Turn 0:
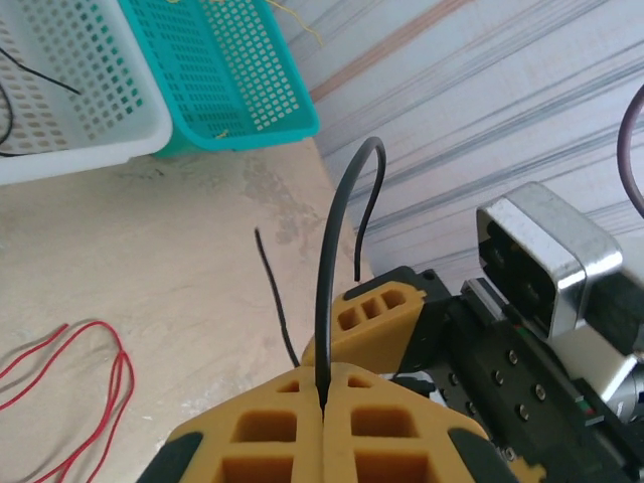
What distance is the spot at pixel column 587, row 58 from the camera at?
~57.8 cm.
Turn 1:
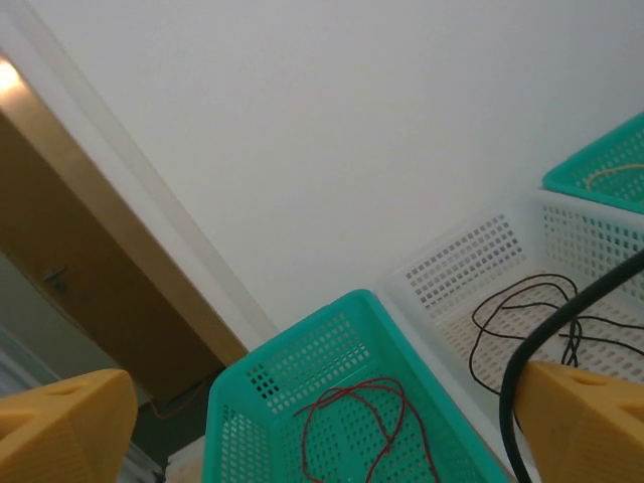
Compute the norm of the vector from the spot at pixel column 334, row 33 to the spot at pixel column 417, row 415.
~50.6 cm.
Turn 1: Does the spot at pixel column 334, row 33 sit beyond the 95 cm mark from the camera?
No.
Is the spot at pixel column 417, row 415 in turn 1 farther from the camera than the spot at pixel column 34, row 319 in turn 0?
Yes.
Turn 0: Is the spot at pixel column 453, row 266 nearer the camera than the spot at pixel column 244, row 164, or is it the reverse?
The spot at pixel column 244, row 164.
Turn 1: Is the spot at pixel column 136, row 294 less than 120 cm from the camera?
No.
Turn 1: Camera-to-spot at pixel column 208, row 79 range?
~53.5 cm.
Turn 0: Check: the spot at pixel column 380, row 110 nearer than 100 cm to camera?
Yes.
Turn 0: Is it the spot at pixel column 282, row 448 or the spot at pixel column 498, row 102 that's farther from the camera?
The spot at pixel column 498, row 102.
